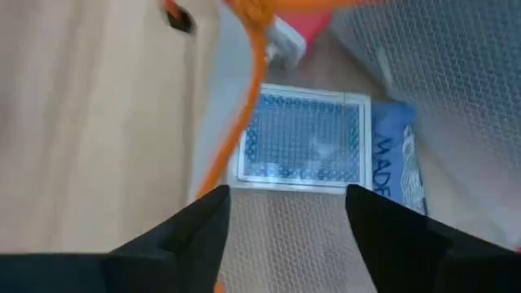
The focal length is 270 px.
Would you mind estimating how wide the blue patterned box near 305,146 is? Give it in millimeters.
Around 93 millimeters.
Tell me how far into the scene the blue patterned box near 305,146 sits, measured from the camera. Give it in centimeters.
Around 18.4 centimeters.
